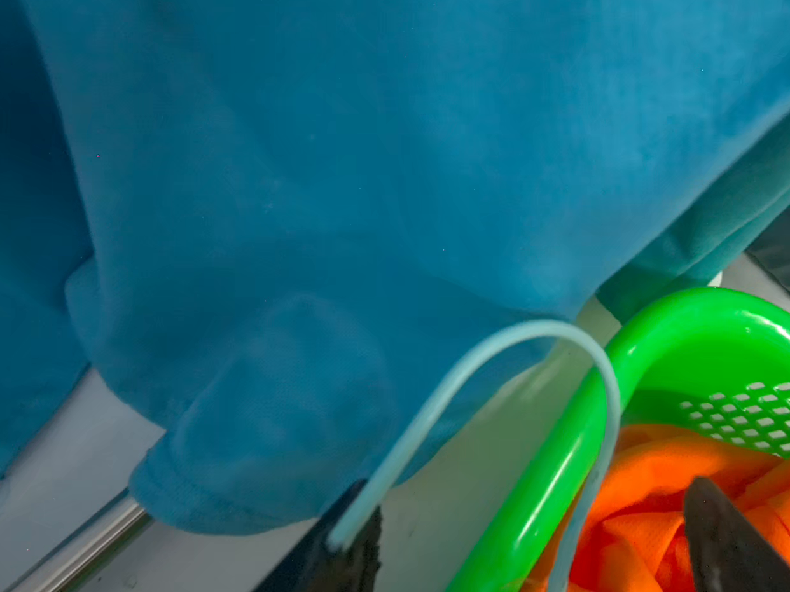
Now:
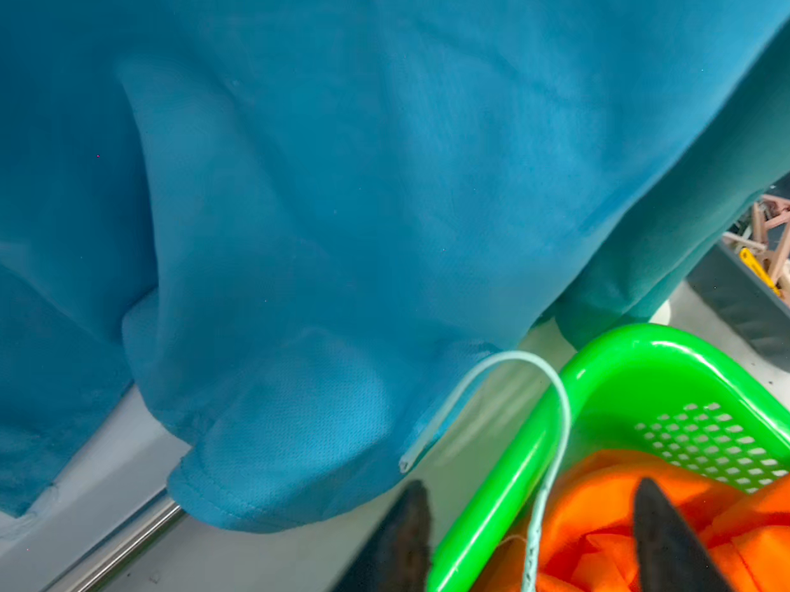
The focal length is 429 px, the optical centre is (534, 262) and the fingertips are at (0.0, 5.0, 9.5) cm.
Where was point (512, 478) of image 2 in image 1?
[553, 477]
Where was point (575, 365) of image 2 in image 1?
[624, 339]
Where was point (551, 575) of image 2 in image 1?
[575, 583]
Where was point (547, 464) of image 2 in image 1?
[594, 461]
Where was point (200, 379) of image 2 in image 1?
[164, 357]
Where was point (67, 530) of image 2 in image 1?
[25, 529]
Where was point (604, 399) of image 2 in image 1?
[653, 376]
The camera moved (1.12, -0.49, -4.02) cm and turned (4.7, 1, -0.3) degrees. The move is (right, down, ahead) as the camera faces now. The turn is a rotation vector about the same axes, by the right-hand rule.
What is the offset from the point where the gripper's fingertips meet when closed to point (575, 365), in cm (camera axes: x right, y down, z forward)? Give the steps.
Same point in image 1: (624, 339)
Lens distortion: small
With the camera's turn undone = (624, 339) rotated by (-4.7, -1, 0.3) degrees = (617, 376)
Disparity in x = 617 - 575 = 42 px
Pixels from centre = 617 - 534 = 83 px
Depth = (focal length * move right - pixels from centre * move ahead) / disparity = (429 * 1.12 - 83 * (-4.02)) / 42 = (480.48 - (-333.66)) / 42 = 814.14 / 42 = 19.4 cm
Right of the camera ~ 1.9 cm
Down from the camera ~ 4.4 cm
Offset = (right, down, depth) - fingertips = (1.9, 4.4, 19.4) - (0.0, 5.0, 9.5) = (1.9, -0.6, 9.9) cm
Would closing now pinch that exact spot? no
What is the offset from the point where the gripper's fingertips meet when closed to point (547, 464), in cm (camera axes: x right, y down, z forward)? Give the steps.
Same point in image 1: (594, 461)
Lens distortion: small
With the camera's turn undone = (594, 461) rotated by (-4.7, -1, 0.3) degrees = (588, 505)
Disparity in x = 588 - 547 = 41 px
Pixels from centre = 588 - 534 = 54 px
Depth = (focal length * move right - pixels from centre * move ahead) / disparity = (429 * 1.12 - 54 * (-4.02)) / 41 = (480.48 - (-217.08)) / 41 = 697.56 / 41 = 17.0 cm
Right of the camera ~ 0.5 cm
Down from the camera ~ 7.5 cm
Offset = (right, down, depth) - fingertips = (0.5, 7.5, 17.0) - (0.0, 5.0, 9.5) = (0.5, 2.5, 7.5) cm
Would closing now pinch that exact spot? no
